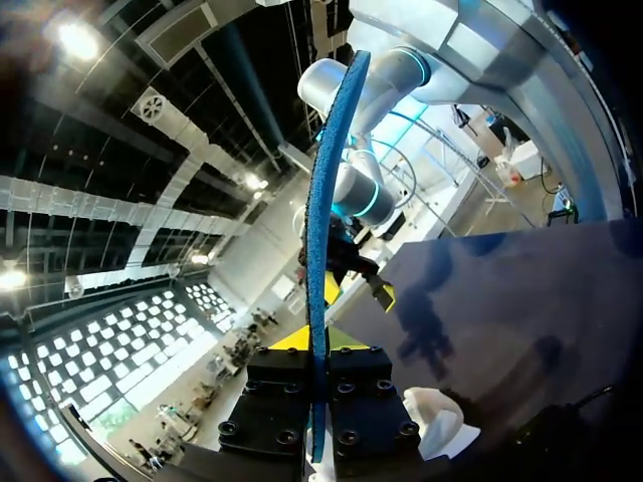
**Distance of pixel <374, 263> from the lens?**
0.3 m

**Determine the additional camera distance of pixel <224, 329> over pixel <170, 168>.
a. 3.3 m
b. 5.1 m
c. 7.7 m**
a.

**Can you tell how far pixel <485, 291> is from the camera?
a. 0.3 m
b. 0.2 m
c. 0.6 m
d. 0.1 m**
a.

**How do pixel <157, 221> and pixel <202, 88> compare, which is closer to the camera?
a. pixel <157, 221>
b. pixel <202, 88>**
b.

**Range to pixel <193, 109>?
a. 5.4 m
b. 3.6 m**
b.

